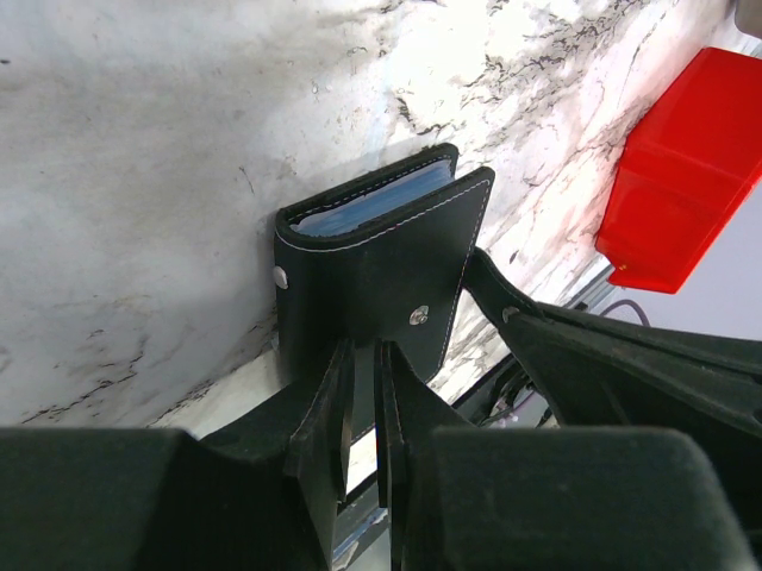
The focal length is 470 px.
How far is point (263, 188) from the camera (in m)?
0.110
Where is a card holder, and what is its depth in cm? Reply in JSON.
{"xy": [372, 252], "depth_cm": 12.3}
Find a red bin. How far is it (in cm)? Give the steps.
Position in the image: (688, 169)
Opposite edges: (632, 132), (736, 208)
Span in pixels = √((736 − 632)² + (208 − 132)²) = 129 px
Actual span ≈ 8.1 cm
Distance from the camera = focal length × actual span / span in pixels = 470 × 8.1 / 129 = 29.5 cm
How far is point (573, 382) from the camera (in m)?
0.155
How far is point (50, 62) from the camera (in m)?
0.068
